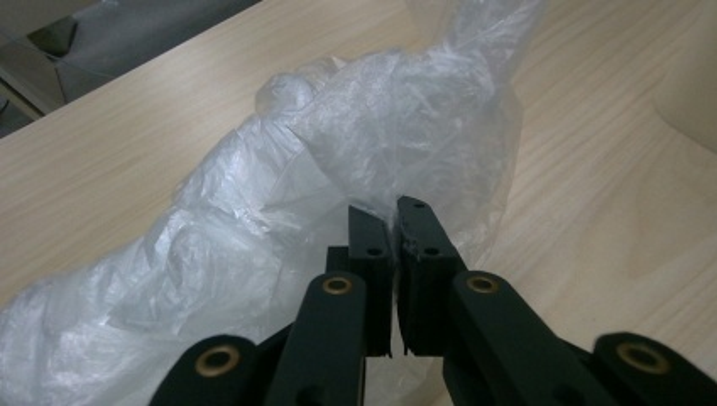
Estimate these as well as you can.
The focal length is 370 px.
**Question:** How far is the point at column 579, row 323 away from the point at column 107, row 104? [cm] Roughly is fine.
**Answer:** roughly 35 cm

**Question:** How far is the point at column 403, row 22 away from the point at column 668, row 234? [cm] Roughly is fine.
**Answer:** roughly 23 cm

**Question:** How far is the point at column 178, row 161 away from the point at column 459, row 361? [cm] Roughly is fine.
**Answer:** roughly 23 cm

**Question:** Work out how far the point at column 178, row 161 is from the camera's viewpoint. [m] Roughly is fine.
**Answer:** Roughly 0.24 m.

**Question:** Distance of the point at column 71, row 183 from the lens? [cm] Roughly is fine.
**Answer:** Somewhere near 25 cm.

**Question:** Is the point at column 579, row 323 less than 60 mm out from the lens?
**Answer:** No

